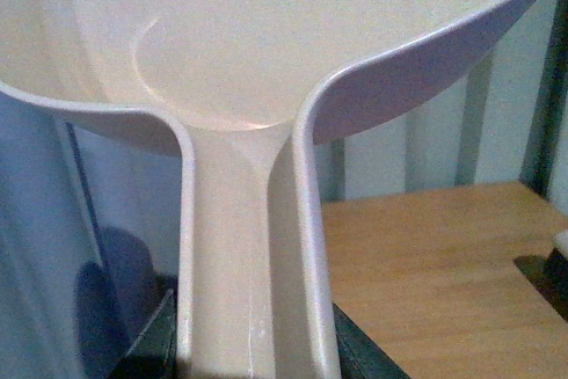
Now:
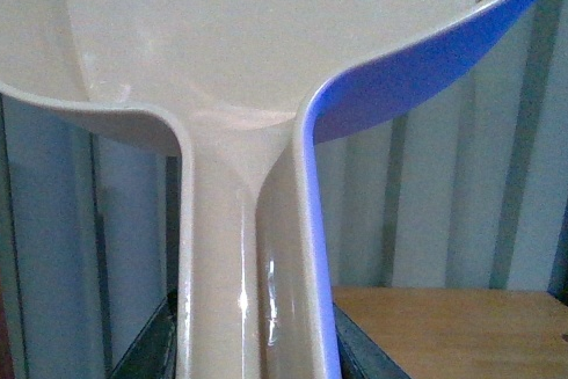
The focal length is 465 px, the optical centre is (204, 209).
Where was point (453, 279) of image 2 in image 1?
[414, 182]
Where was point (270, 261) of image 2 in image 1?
moved
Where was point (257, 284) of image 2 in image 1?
moved
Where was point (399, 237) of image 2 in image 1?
[349, 143]
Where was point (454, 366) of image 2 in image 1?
[412, 297]
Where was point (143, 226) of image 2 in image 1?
[45, 176]
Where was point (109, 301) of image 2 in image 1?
[31, 263]
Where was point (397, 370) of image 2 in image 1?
on the gripper
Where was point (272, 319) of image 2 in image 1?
moved
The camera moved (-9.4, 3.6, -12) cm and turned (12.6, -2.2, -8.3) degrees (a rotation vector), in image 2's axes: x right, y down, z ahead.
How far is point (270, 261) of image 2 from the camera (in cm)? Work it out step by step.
Same point in image 1: it moved, so can't triangulate
Estimated depth ≈ 9.5 cm
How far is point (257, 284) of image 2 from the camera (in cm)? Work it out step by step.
Same point in image 1: it moved, so can't triangulate
Estimated depth ≈ 9.6 cm
